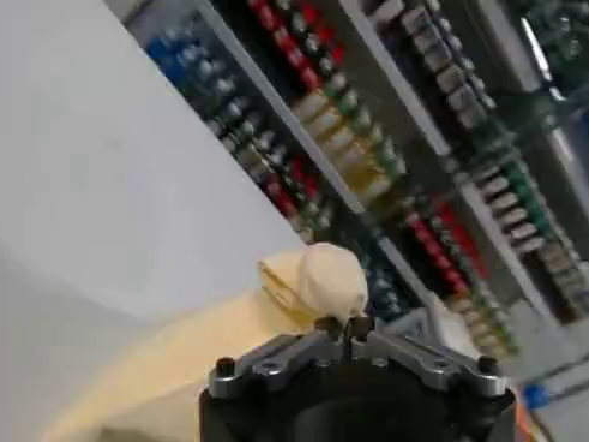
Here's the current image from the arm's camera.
Q1. Which one is closer to the lens, the spot at pixel [198, 46] or the spot at pixel [236, 233], in this image?
A1. Pretty sure it's the spot at pixel [236, 233].

Q2. Under 3 meters from the camera, the spot at pixel [444, 96]? Return a boolean.
A2. True

Q3. Pick the farther one: the spot at pixel [540, 53] or the spot at pixel [282, 136].
A3. The spot at pixel [282, 136] lies farther out.

Q4. How far into the scene is the spot at pixel [444, 63], counting from the camera?
A4. I'd estimate 1.25 meters.

Q5. Tell me if the spot at pixel [512, 183] is nearer to the camera than 0.81 meters. Return a boolean.
A5. False

